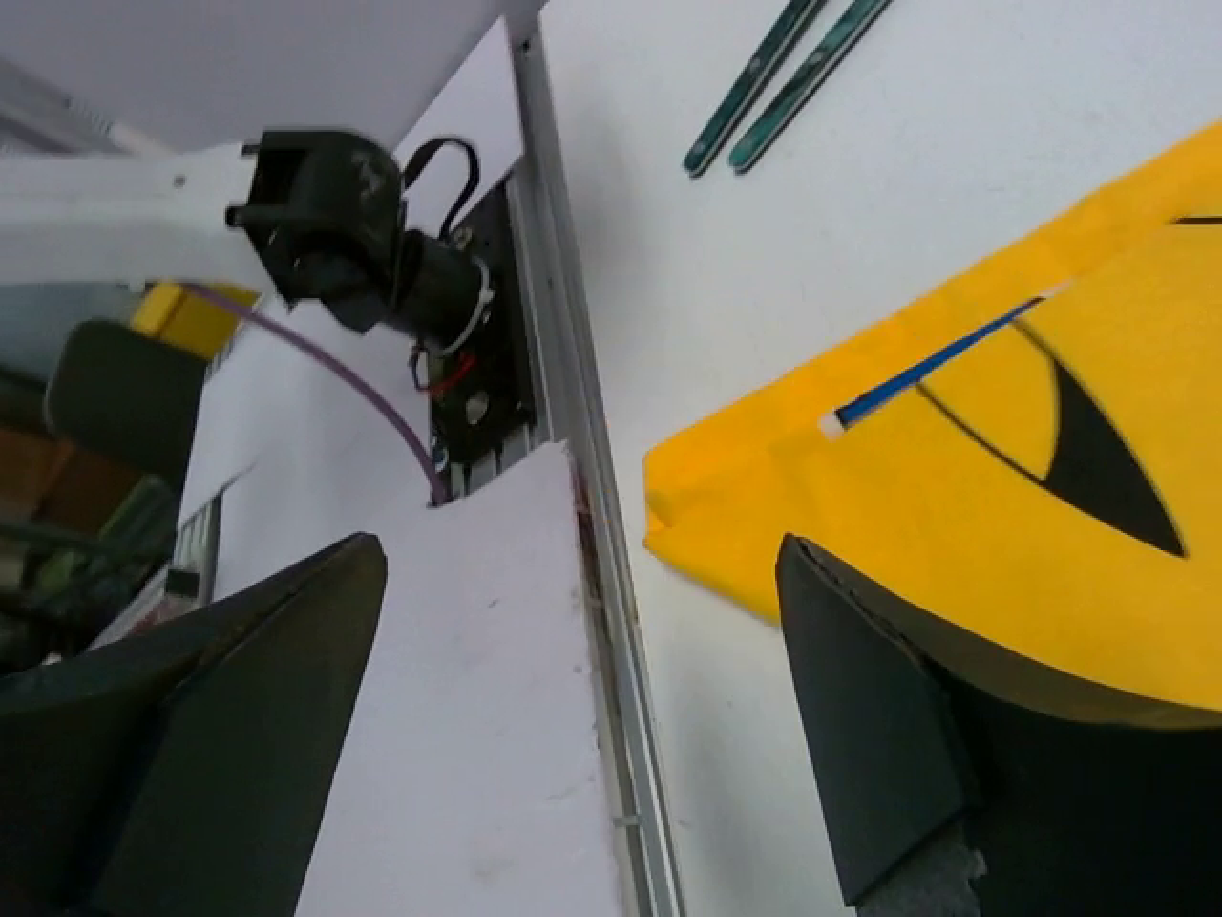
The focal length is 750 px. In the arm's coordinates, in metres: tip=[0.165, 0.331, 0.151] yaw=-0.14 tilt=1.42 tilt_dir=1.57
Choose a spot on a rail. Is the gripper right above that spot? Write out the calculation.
Rail: pixel (602, 575)
Where the gripper would land: (877, 666)
Offset right in the image ≈ -0.124 m
Offset up in the image ≈ 0.059 m
Image right, in the arm's axes = (cos(yaw), sin(yaw)) = (cos(-0.14), sin(-0.14)) = (0.990, -0.140)
Image up, in the arm's axes = (-sin(yaw), cos(yaw)) = (0.140, 0.990)
Move = offset right × image right + offset up × image up = -0.124 × (0.990, -0.140) + 0.059 × (0.140, 0.990) = (-0.114, 0.076) m
Target = tip + move = (0.165, 0.331) + (-0.114, 0.076) = (0.051, 0.407) m
Length of the move = √((-0.114)² + 0.076²) = 0.137 m
Lined up (within 0.02 m)? 0.137 ≥ 0.02, so no
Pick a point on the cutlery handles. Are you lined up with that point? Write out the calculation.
Cutlery handles: pixel (802, 90)
Where the gripper would land: (877, 666)
Offset right in the image ≈ 0.012 m, after correcting for the viewing angle (in raw pixels, the point is left of the landing spot)
Offset up in the image ≈ 0.253 m
Image right, in the arm's axes = (cos(yaw), sin(yaw)) = (cos(-0.14), sin(-0.14)) = (0.990, -0.140)
Image up, in the arm's axes = (-sin(yaw), cos(yaw)) = (0.140, 0.990)
Move = offset right × image right + offset up × image up = 0.012 × (0.990, -0.140) + 0.253 × (0.140, 0.990) = (0.047, 0.249) m
Target = tip + move = (0.165, 0.331) + (0.047, 0.249) = (0.212, 0.580) m
Length of the move = √(0.047² + 0.249²) = 0.253 m
Lined up (within 0.02 m)? 0.253 ≥ 0.02, so no
